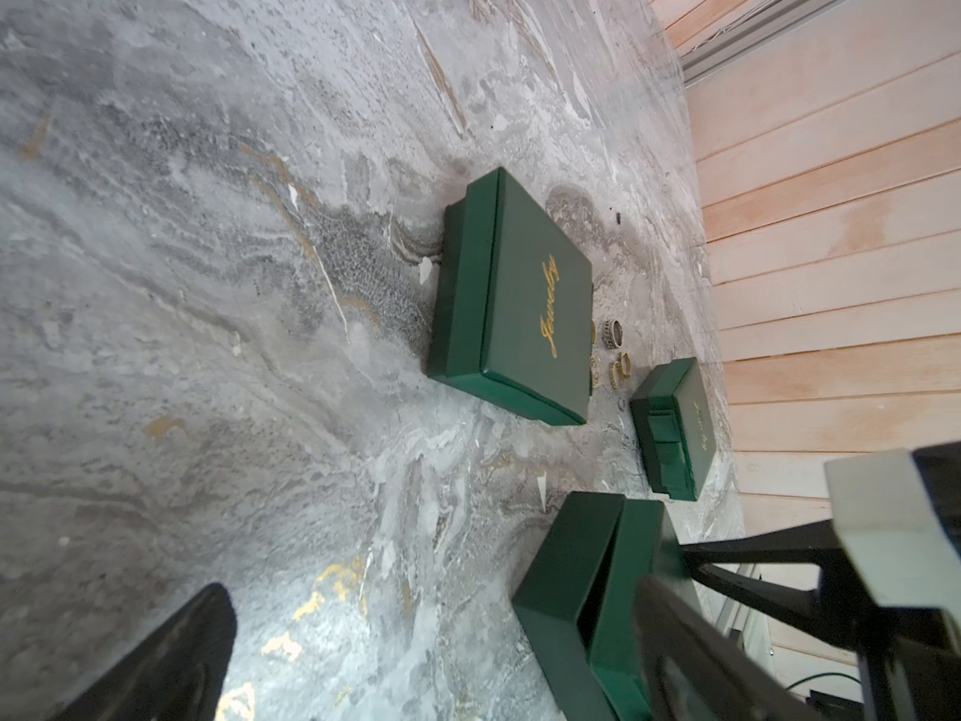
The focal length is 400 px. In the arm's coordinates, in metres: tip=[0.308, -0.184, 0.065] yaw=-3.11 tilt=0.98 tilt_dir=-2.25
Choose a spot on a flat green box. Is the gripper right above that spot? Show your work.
Flat green box: at (516, 299)
Spot straight below the gripper: (324, 561)
Gap right in the picture ~ 0.059 m
Gap up in the picture ~ 0.088 m
Picture right, in the arm's axes = (cos(yaw), sin(yaw)) = (cos(-3.11), sin(-3.11)) = (-1.000, -0.032)
Picture up, in the arm's axes = (-sin(yaw), cos(yaw)) = (0.032, -1.000)
Move = gap right * picture right + gap up * picture up = 0.059 * (-1.000, -0.032) + 0.088 * (0.032, -1.000) = (-0.056, -0.090) m
Goal = tip + move = (0.308, -0.184) + (-0.056, -0.090) = (0.252, -0.274) m
Length of the move = sqrt((-0.056)**2 + (-0.090)**2) = 0.106 m
Lined up (within 0.02 m)? 0.106 >= 0.02, so no
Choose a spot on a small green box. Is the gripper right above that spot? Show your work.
Small green box: at (671, 430)
Spot straight below the gripper: (324, 561)
Gap right in the picture ~ 0.267 m
Gap up in the picture ~ 0.049 m
Picture right, in the arm's axes = (cos(yaw), sin(yaw)) = (cos(-3.11), sin(-3.11)) = (-1.000, -0.032)
Picture up, in the arm's axes = (-sin(yaw), cos(yaw)) = (0.032, -1.000)
Move = gap right * picture right + gap up * picture up = 0.267 * (-1.000, -0.032) + 0.049 * (0.032, -1.000) = (-0.265, -0.058) m
Goal = tip + move = (0.308, -0.184) + (-0.265, -0.058) = (0.043, -0.242) m
Length of the move = sqrt((-0.265)**2 + (-0.058)**2) = 0.271 m
Lined up (within 0.02 m)? 0.271 >= 0.02, so no
